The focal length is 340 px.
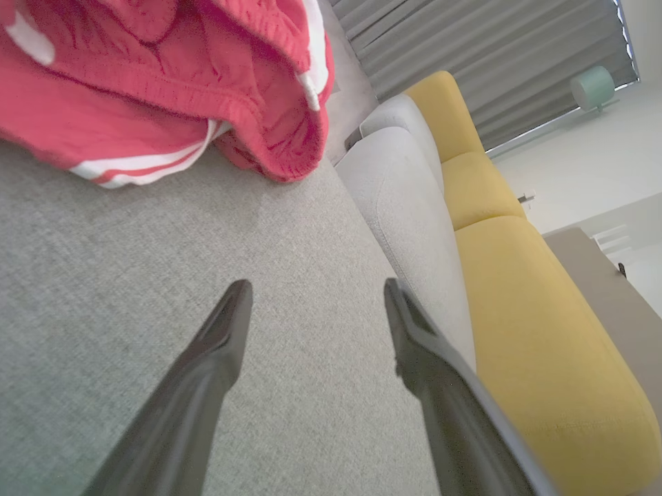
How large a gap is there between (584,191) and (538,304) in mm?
1358

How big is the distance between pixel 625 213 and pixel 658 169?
0.36 m

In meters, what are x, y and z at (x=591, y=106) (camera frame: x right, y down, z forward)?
(2.050, -1.118, 2.715)

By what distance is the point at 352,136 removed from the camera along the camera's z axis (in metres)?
1.88

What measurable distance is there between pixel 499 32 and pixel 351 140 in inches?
85.95

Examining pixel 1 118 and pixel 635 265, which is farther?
pixel 635 265

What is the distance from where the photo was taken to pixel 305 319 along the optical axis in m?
0.21

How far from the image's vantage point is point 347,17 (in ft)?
10.33

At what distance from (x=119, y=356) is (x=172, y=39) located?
144 mm

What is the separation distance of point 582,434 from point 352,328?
2.502ft

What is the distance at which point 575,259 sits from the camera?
1581mm

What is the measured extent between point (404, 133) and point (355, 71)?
5.849ft

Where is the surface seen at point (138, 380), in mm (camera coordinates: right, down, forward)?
(-73, 50, 121)

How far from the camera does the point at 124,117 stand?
0.480 ft

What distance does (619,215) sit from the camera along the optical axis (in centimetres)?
170.1

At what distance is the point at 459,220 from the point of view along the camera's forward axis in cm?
175.9

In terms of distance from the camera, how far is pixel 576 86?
274.1 centimetres

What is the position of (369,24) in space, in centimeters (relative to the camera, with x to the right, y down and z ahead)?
(35.4, -205.0, 315.1)

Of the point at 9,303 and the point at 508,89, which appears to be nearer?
the point at 9,303

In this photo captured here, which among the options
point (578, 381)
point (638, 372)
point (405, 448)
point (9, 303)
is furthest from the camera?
point (638, 372)

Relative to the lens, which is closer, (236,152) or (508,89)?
(236,152)

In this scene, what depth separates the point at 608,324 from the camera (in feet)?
3.98

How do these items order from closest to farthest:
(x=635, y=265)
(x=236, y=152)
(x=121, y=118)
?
(x=121, y=118)
(x=236, y=152)
(x=635, y=265)
